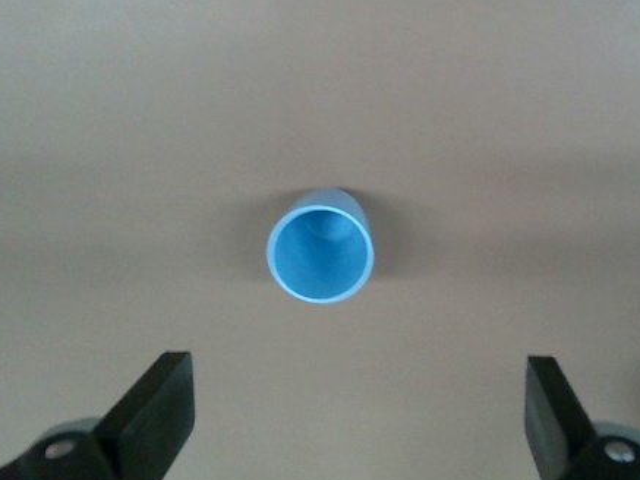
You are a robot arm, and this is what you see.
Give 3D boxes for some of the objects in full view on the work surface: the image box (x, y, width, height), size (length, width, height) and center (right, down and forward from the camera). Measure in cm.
- blue cup: [267, 189, 108, 114]; [8.3, 7.6, 10.4]; [0.4, -0.8, 48.7] cm

